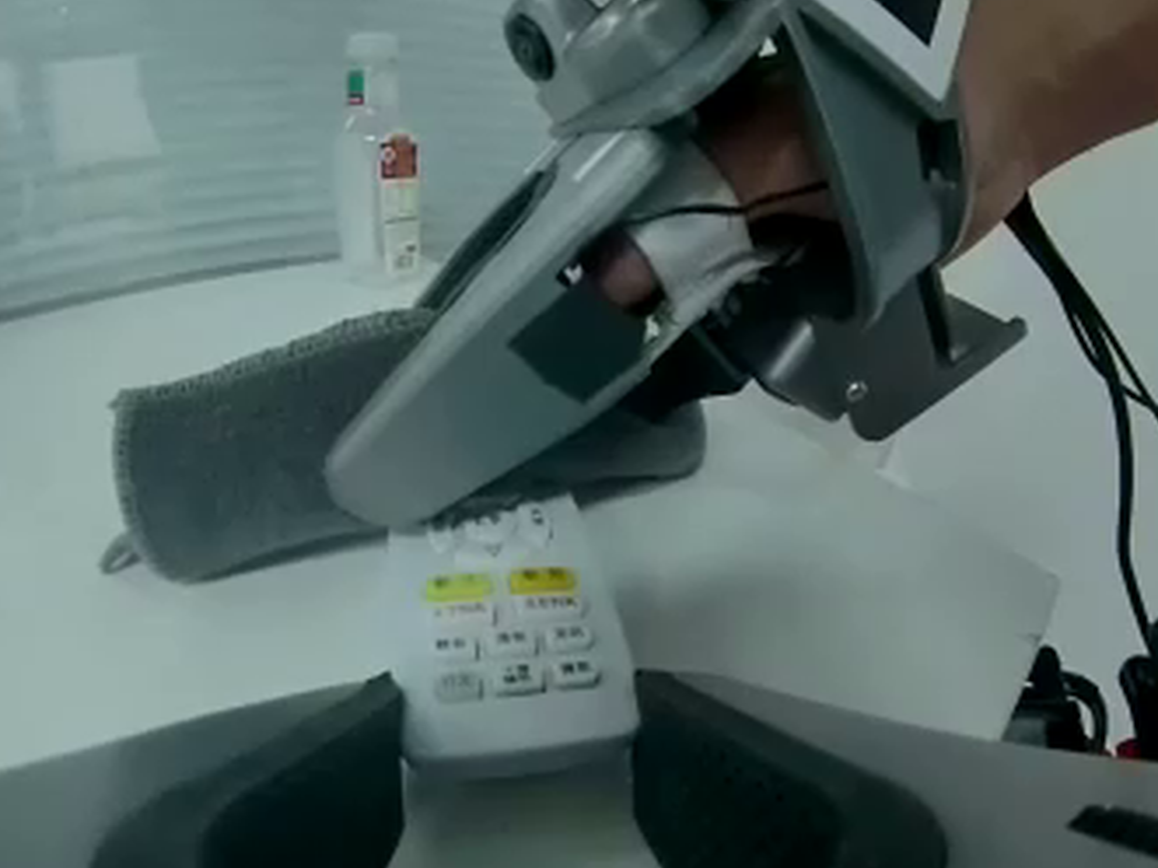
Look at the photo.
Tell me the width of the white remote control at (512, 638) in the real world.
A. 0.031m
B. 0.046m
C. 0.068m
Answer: B. 0.046m
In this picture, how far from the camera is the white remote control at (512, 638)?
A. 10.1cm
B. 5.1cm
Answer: A. 10.1cm
